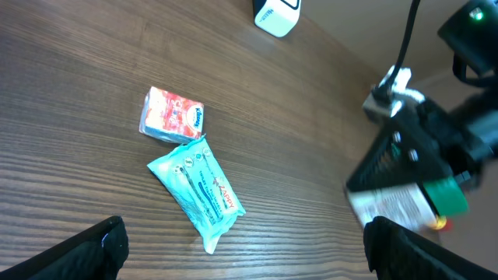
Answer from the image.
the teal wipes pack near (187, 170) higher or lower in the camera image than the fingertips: Higher
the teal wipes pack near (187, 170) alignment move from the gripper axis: Left: 7 cm, then down: 9 cm
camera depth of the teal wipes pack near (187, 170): 29 cm
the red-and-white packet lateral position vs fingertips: Left: 9 cm
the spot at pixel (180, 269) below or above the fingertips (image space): Below
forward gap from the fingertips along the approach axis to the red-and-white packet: 21 cm
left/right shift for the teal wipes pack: Left: 7 cm
